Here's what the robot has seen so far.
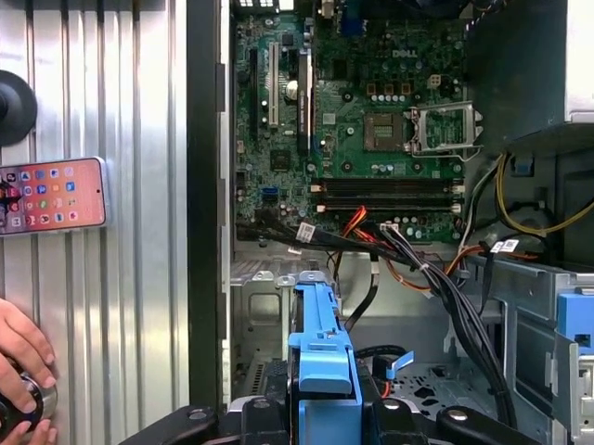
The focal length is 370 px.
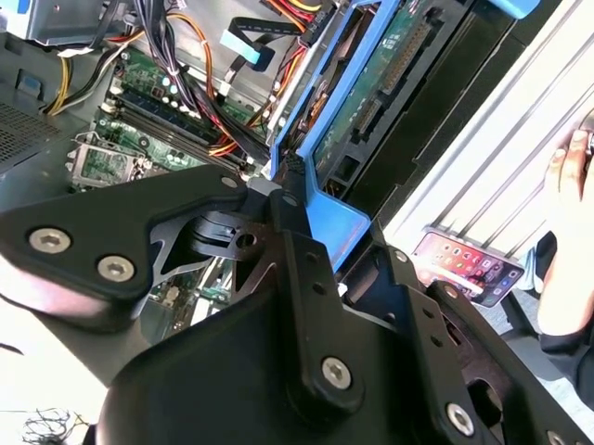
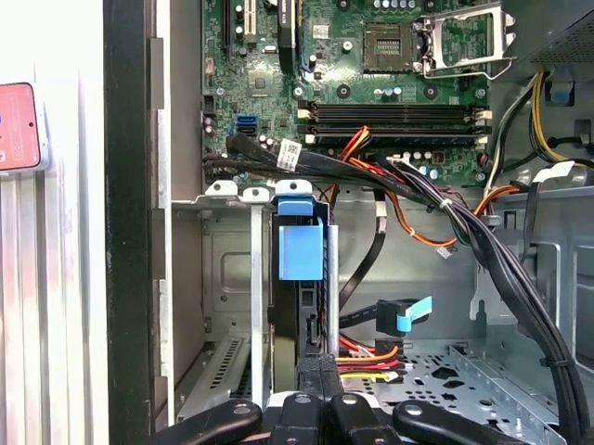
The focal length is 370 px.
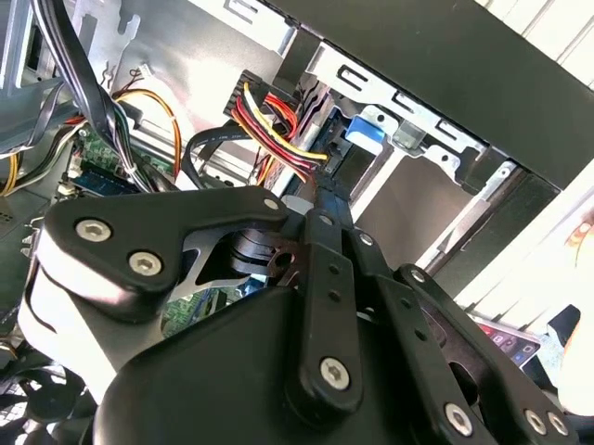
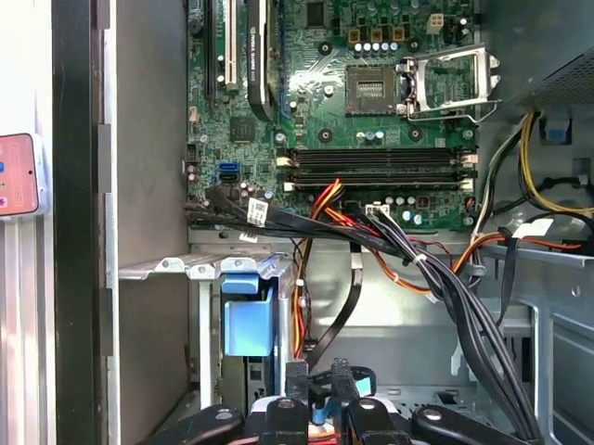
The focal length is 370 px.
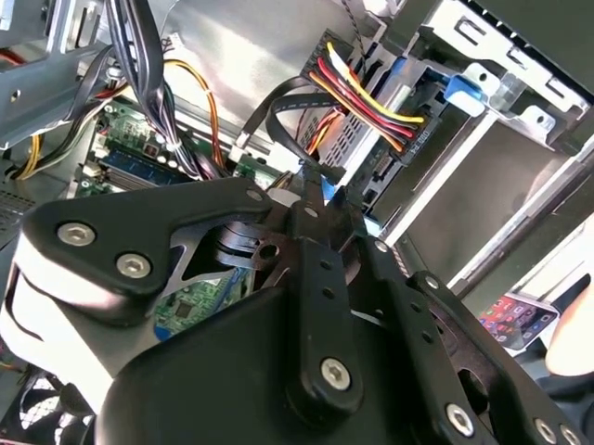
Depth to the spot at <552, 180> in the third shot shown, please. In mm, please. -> Around 241 mm
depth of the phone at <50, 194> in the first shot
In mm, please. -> Around 403 mm
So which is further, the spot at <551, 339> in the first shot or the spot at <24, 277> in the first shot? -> The spot at <24, 277> in the first shot
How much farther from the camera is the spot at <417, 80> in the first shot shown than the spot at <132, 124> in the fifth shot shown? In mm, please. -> 166 mm
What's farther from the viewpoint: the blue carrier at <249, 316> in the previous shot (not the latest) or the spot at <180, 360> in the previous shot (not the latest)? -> The spot at <180, 360> in the previous shot (not the latest)
